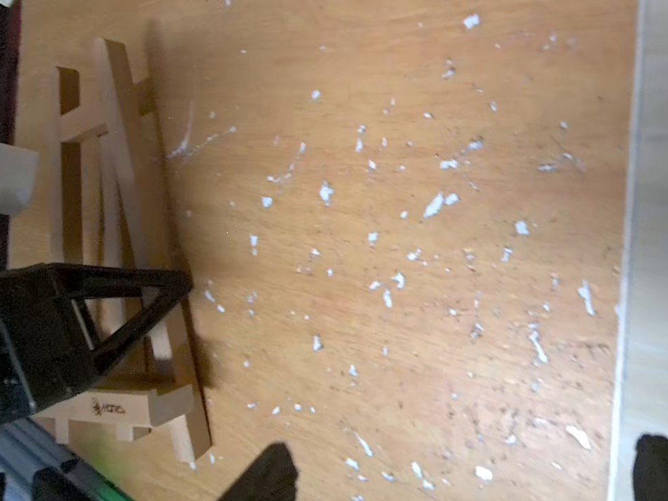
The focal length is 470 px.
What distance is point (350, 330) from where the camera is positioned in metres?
0.258

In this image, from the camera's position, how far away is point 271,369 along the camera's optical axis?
11.99 inches

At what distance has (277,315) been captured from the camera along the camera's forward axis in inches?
11.72

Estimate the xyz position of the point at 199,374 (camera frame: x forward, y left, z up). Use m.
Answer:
(0.358, 0.085, -0.076)

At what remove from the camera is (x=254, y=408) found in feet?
1.039

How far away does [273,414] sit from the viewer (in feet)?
1.001

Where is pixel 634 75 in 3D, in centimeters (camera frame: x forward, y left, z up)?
(14.8, -11.1, 6.1)

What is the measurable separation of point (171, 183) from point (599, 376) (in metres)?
0.313

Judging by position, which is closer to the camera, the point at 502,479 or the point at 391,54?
the point at 502,479

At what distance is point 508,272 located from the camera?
0.190 meters

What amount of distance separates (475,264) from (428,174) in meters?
0.046

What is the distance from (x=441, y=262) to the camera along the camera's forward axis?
0.704 ft

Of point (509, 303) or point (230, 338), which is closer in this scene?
point (509, 303)

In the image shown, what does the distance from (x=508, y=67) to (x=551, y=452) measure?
0.496 feet

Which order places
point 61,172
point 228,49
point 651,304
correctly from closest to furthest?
point 651,304 → point 228,49 → point 61,172

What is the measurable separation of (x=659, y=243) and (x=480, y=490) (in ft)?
0.421

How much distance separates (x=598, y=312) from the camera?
0.165 meters

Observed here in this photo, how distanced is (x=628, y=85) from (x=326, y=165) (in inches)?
6.32

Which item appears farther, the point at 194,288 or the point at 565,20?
the point at 194,288

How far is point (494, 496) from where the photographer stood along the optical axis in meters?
0.202

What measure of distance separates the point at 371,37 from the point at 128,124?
8.43 inches

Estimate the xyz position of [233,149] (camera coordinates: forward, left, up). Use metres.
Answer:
(0.322, 0.061, 0.063)

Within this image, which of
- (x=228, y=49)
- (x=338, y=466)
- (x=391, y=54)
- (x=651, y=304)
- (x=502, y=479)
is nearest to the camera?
(x=651, y=304)
